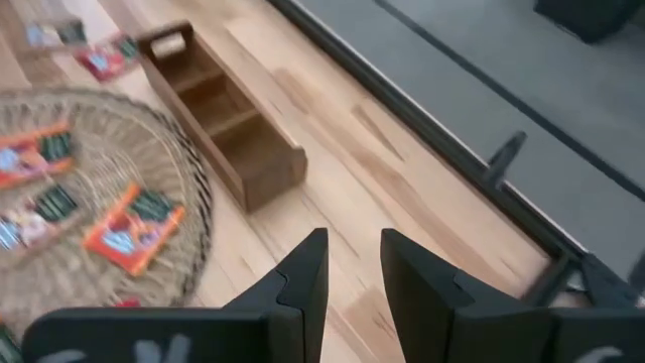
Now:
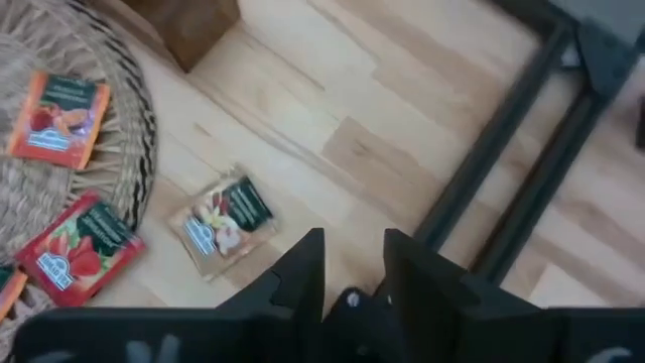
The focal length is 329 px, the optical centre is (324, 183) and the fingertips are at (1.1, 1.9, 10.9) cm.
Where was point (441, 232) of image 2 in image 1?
out of view
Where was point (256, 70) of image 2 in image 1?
[305, 226]
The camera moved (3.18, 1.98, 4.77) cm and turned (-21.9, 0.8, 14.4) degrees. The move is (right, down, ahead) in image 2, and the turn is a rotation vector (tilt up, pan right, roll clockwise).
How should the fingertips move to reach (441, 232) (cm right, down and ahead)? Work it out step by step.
In image 1: out of view, so can't triangulate
Depth ≈ 26.4 cm
Right of the camera = (x − centre x) × depth ÷ focal length = (441 − 324) × 26.4 ÷ 329 = 9.4 cm
Down from the camera = (y − centre y) × depth ÷ focal length = (232 − 183) × 26.4 ÷ 329 = 3.9 cm
Offset = (right, down, depth) − fingertips = (9.4, 3.9, 26.4) − (1.1, 1.9, 10.9) = (8.3, 2.0, 15.5) cm
If I closed now, would that point be between the fingertips? no
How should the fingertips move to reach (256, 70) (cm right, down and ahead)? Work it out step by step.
In image 1: (305, 226)
Lens distortion: small
Without the rotation = (305, 226) rotated by (21.9, -0.8, -14.4) degrees = (295, 104)
Disparity in x = 295 − 256 = 39 px
Pixels from centre = 295 − 324 = -29 px
Depth = (focal length × move right − pixels from centre × move ahead) ÷ disparity = (329 × 3.18 − (-29) × 4.77) ÷ 39 = (1046.22 − (-138.33)) ÷ 39 = 1184.55 ÷ 39 = 30.4 cm
Right of the camera = (x − centre x) × depth ÷ focal length = (256 − 324) × 30.4 ÷ 329 = -6.3 cm
Down from the camera = (y − centre y) × depth ÷ focal length = (70 − 183) × 30.4 ÷ 329 = -10.4 cm
Offset = (right, down, depth) − fingertips = (-6.3, -10.4, 30.4) − (1.1, 1.9, 10.9) = (-7.4, -12.3, 19.5) cm
If I closed now, would that point be between the fingertips? no
